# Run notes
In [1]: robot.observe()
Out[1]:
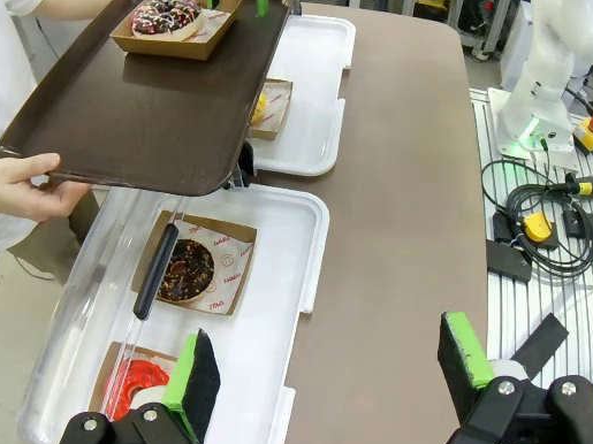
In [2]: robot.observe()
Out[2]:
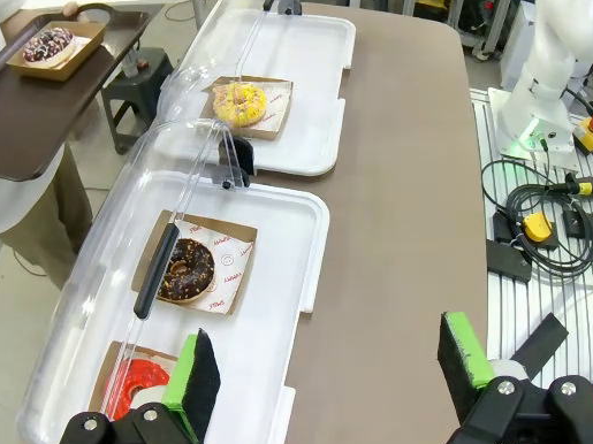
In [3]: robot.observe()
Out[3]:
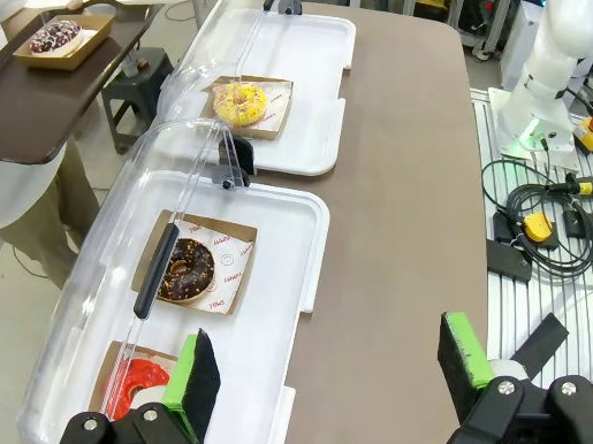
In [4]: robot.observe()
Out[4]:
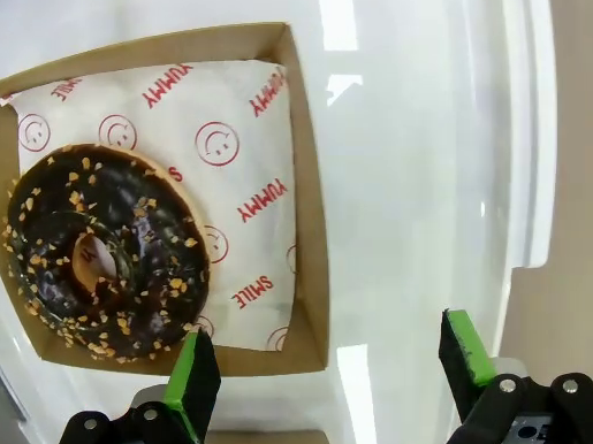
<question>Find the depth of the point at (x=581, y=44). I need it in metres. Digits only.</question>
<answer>0.142</answer>
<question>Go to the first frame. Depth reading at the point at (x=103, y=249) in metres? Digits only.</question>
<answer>0.541</answer>
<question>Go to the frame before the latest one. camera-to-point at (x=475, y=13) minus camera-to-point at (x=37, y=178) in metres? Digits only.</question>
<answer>1.459</answer>
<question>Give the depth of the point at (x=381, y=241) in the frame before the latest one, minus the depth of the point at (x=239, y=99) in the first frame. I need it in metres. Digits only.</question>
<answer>0.157</answer>
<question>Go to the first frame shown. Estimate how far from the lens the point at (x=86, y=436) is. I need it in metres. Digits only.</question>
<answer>0.083</answer>
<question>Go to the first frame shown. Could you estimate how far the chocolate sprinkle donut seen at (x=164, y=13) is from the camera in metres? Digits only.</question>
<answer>0.471</answer>
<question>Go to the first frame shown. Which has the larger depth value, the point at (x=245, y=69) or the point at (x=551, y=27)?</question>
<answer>point at (x=551, y=27)</answer>
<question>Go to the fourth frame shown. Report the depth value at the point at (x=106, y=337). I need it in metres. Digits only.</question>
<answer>0.154</answer>
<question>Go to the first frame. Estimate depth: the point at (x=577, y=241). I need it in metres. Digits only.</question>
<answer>0.759</answer>
